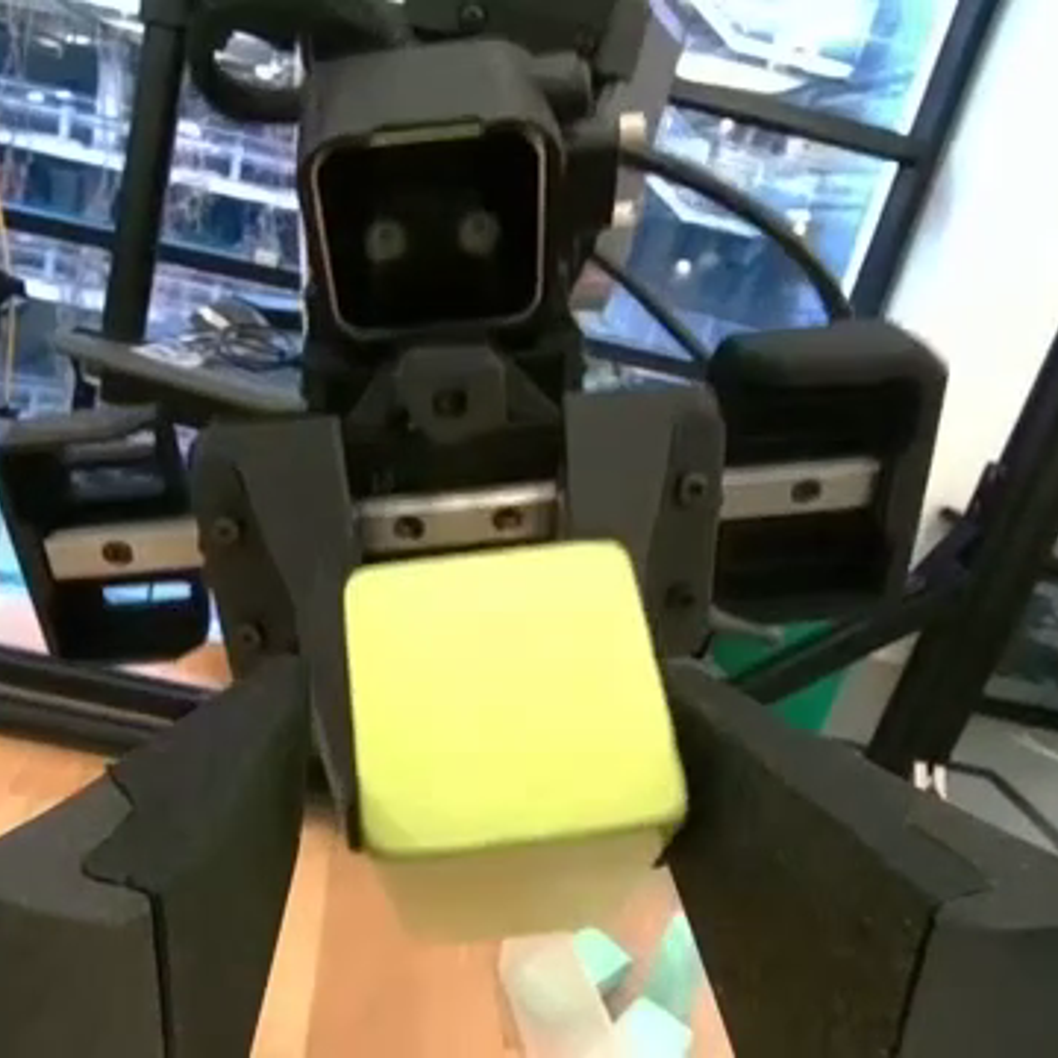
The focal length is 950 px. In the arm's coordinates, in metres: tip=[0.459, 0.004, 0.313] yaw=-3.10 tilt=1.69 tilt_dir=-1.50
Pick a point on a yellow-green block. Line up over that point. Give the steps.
Yellow-green block: pixel (512, 724)
Spot straight below the gripper: (482, 704)
Offset right in the image ≈ 0.000 m
Offset up in the image ≈ -0.014 m
Image right, in the arm's axes = (cos(yaw), sin(yaw)) = (cos(-3.10), sin(-3.10)) = (-0.999, -0.042)
Image up, in the arm's axes = (-sin(yaw), cos(yaw)) = (0.042, -0.999)
Move = offset right · image right + offset up · image up = 0.000 · (-0.999, -0.042) + (-0.014) · (0.042, -0.999) = (-0.001, 0.014) m
New position = tip + move = (0.459, 0.004) + (-0.001, 0.014) = (0.458, 0.018) m
Length of the move = √((-0.001)² + 0.014²) = 0.014 m
Lined up before the move (within 0.02 m)? 0.014 < 0.02, so yes
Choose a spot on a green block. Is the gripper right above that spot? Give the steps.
Green block: pixel (674, 980)
Spot straight below the gripper: (482, 704)
Offset right in the image ≈ 0.183 m
Offset up in the image ≈ 0.304 m (as if seen from straight overhead; perspective puts the point's pixel below the landing spot)
Image right, in the arm's axes = (cos(yaw), sin(yaw)) = (cos(-3.10), sin(-3.10)) = (-0.999, -0.042)
Image up, in the arm's axes = (-sin(yaw), cos(yaw)) = (0.042, -0.999)
Move = offset right · image right + offset up · image up = 0.183 · (-0.999, -0.042) + 0.304 · (0.042, -0.999) = (-0.170, -0.311) m
New position = tip + move = (0.459, 0.004) + (-0.170, -0.311) = (0.289, -0.307) m
Length of the move = √((-0.170)² + (-0.311)²) = 0.354 m
Lined up (within 0.02 m)? 0.354 ≥ 0.02, so no
